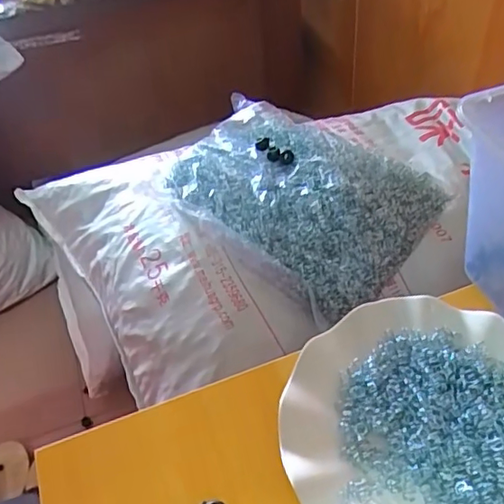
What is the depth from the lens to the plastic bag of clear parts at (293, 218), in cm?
58.6
